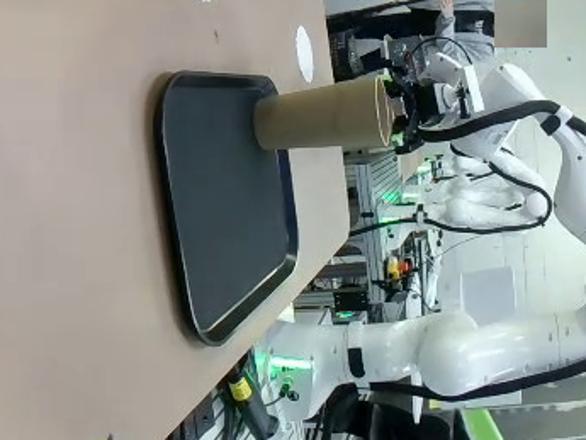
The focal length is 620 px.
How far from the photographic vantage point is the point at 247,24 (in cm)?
74.6

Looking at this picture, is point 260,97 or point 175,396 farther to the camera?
point 260,97

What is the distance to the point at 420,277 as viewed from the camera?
2.850m

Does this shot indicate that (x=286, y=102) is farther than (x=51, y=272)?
Yes

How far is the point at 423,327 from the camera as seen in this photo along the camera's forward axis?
1.073 meters

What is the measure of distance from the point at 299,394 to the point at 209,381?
1.850 feet

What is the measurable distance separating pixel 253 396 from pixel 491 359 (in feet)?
1.298

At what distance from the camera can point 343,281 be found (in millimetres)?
2753

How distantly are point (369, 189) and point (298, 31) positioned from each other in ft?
5.678

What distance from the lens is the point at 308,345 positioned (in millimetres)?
1103

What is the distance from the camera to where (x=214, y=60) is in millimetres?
651

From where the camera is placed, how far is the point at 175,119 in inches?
21.78

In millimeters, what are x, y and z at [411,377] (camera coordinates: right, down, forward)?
(213, 284, 1068)

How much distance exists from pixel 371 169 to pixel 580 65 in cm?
271.3

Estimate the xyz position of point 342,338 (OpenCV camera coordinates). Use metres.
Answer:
(0.089, 0.215, 1.096)

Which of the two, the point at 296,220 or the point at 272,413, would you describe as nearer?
the point at 296,220

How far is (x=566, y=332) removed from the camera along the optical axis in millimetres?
960
